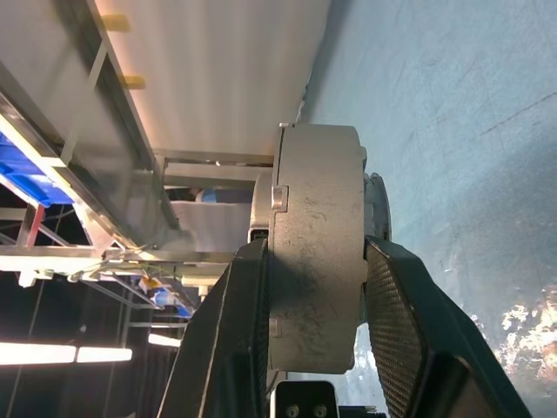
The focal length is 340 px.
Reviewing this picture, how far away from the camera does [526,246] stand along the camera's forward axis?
0.168 meters

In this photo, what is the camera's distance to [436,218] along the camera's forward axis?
24.9cm

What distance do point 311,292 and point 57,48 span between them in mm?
583

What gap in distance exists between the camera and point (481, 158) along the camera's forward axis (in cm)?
20.4

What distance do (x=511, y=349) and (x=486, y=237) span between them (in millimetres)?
60

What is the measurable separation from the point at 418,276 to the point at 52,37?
599 mm

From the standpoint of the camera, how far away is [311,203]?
0.094 metres

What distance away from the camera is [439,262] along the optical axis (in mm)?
242

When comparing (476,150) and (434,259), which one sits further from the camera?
(434,259)

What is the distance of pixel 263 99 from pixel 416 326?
86.7 cm

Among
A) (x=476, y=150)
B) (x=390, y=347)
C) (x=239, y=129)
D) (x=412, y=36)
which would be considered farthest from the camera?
(x=239, y=129)

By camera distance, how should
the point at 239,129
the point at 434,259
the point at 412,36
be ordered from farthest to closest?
the point at 239,129, the point at 412,36, the point at 434,259

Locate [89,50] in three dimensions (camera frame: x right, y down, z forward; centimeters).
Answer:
(-33.1, -28.1, 60.4)

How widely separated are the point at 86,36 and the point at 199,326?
27.34 inches

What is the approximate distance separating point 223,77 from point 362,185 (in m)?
0.806

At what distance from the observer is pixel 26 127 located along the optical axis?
1.435 feet

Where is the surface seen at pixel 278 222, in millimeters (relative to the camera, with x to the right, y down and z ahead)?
(1, 4, 93)

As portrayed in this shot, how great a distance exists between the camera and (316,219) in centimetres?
9.2

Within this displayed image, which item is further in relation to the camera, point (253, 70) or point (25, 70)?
point (253, 70)

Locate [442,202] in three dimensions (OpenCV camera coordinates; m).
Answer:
(0.118, -0.005, 0.242)

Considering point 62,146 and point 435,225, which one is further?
point 62,146

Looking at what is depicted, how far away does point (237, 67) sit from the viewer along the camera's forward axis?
805 millimetres

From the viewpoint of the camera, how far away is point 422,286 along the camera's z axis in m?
0.070
